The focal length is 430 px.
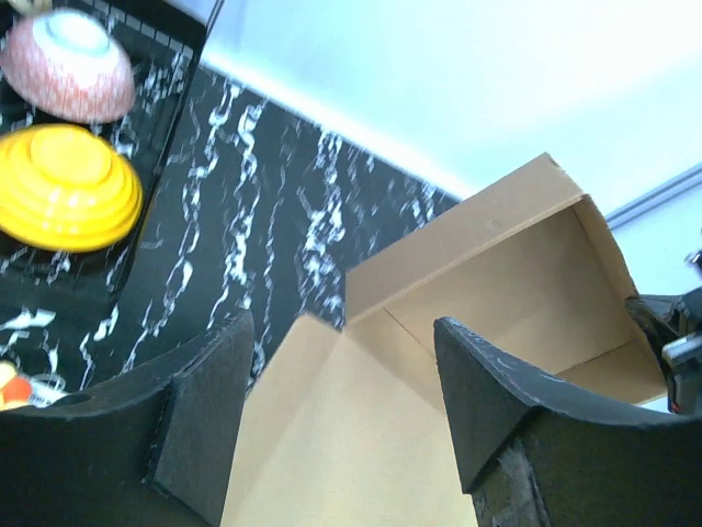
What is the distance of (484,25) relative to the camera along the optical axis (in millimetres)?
586

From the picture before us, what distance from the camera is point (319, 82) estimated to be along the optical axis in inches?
25.97

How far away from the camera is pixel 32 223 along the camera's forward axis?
13.23 inches

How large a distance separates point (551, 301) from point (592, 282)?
0.123ft

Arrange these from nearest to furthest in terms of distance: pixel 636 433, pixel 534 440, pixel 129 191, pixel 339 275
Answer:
1. pixel 636 433
2. pixel 534 440
3. pixel 129 191
4. pixel 339 275

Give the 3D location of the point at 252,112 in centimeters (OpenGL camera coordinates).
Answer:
(-14.4, 22.4, -61.6)

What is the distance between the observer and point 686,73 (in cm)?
65.0

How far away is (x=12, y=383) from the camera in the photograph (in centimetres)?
30.0

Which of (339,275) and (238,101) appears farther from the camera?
(238,101)

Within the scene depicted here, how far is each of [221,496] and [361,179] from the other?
2.014 feet

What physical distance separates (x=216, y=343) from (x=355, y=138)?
666mm

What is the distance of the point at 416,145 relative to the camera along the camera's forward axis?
76.8cm

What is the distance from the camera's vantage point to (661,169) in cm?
82.3

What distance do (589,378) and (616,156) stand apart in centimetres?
56.9

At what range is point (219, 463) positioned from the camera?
0.111 m

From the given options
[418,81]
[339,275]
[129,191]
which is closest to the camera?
[129,191]

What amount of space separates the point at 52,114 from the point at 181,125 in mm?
138

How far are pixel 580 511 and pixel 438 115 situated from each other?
2.366ft

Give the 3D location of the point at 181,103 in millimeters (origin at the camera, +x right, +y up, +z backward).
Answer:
(-214, 205, -533)

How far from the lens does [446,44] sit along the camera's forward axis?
1.997 feet

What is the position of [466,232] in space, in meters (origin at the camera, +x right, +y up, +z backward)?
(0.081, 0.025, -0.305)

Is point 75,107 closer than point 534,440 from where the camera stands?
No
